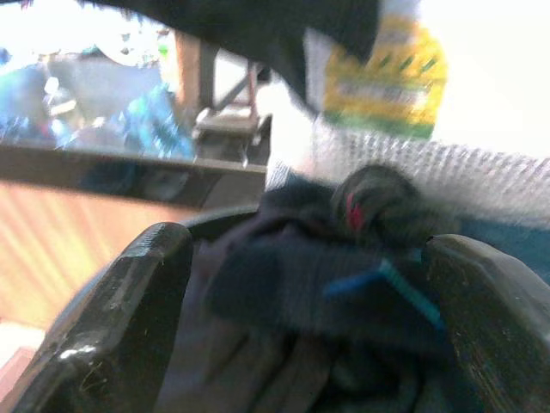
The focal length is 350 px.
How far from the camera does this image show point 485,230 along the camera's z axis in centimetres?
28.2

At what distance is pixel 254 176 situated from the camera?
1.488 ft

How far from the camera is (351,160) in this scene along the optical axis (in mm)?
282

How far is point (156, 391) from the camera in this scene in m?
0.074

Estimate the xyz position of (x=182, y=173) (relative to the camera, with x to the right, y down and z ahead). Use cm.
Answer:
(-13.4, -4.7, 49.3)

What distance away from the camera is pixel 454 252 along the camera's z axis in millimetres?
87

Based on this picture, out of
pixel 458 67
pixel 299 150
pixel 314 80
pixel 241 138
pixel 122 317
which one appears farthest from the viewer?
pixel 241 138

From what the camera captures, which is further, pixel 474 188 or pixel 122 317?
pixel 474 188

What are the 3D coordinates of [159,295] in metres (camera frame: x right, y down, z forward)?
(-0.025, 0.018, 0.072)

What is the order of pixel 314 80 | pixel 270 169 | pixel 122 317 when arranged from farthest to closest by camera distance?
1. pixel 270 169
2. pixel 314 80
3. pixel 122 317

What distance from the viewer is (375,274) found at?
0.373 ft

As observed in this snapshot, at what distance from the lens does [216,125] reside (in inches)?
21.15

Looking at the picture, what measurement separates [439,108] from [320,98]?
3.25 inches

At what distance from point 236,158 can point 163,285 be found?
409 millimetres

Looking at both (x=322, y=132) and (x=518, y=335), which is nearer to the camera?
(x=518, y=335)

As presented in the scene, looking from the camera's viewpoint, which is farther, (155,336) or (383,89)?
(383,89)

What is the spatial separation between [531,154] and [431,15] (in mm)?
113

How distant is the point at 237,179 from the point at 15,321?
33.73 inches

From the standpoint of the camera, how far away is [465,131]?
230mm

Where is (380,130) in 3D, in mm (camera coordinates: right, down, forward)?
(75, -56, 253)

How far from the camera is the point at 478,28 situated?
19.0 centimetres

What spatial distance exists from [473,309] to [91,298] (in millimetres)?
80

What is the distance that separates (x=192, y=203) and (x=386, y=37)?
35.0cm
